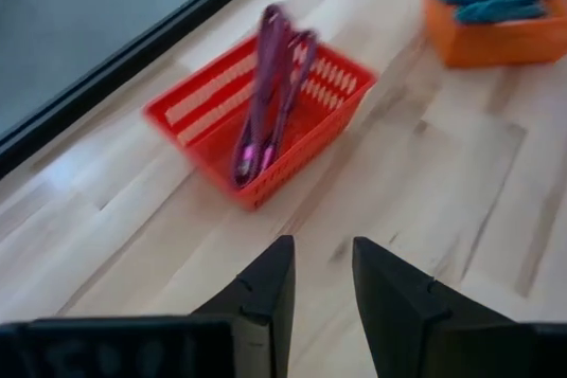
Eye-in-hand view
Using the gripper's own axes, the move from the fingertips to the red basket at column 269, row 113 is 31 mm to the left, 19 mm up and 188 mm forward.
